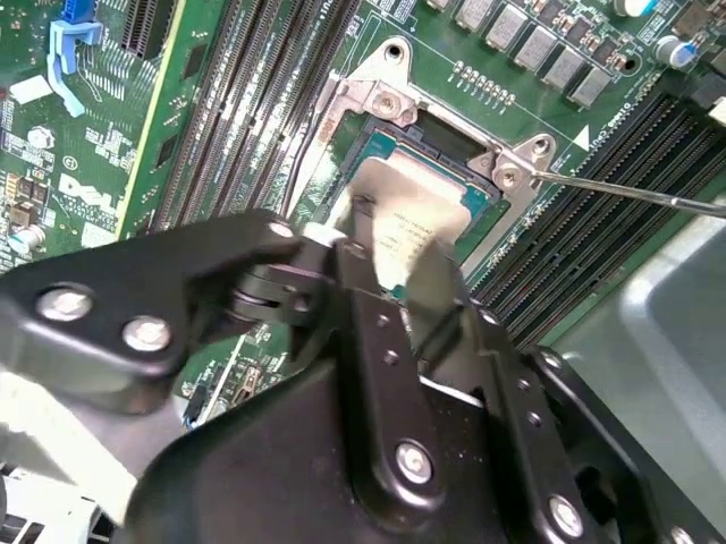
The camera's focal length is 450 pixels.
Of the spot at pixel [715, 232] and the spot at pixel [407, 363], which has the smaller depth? the spot at pixel [407, 363]
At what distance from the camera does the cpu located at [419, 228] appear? ~155 mm
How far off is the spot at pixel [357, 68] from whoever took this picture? ~135 mm
